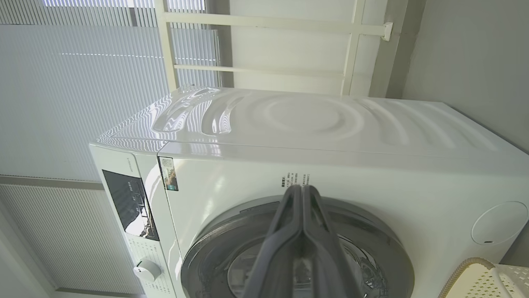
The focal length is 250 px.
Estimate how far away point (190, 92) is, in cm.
65.0
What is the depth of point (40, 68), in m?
1.166
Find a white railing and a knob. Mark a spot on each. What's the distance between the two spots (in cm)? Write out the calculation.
White railing: pixel (353, 28), depth ~ 100.4 cm
Knob: pixel (145, 269), depth ~ 51.7 cm
Difference in the image plane ~ 91.2 cm
Depth difference = 100.4 - 51.7 = 48.7 cm
Total distance = sqrt(difference in the image plane**2 + depth difference**2) = sqrt(91.2**2 + 48.7**2) = 103.4 cm
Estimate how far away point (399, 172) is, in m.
0.390
